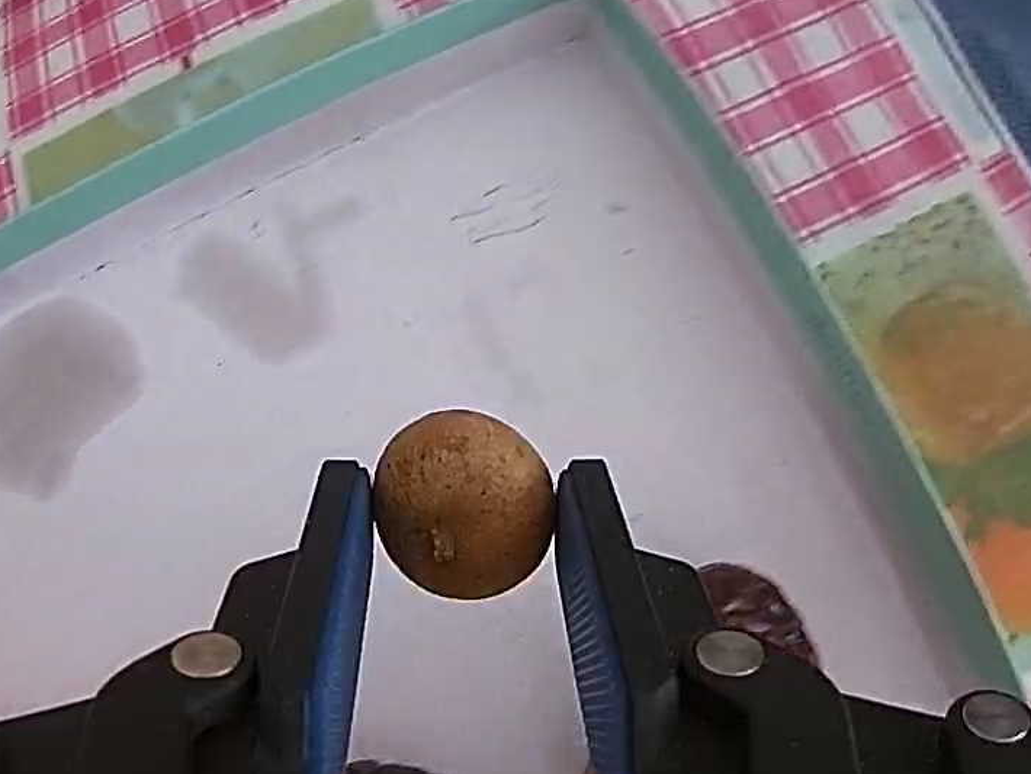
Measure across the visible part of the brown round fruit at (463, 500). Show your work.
True span ≈ 2.6 cm
Opposite edges: (463, 410), (463, 599)
Span in pixels = 599 − 410 = 189 px
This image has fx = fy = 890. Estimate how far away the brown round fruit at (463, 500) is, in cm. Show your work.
Distance = focal length × true span ÷ span in pixels = 890 × 2.6 ÷ 189 = 12.2 cm
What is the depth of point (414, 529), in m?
0.116
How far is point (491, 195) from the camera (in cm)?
22.2
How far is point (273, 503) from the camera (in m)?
0.201
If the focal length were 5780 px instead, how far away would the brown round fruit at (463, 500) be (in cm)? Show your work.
Distance = focal length × true span ÷ span in pixels = 5780 × 2.6 ÷ 189 = 79.5 cm
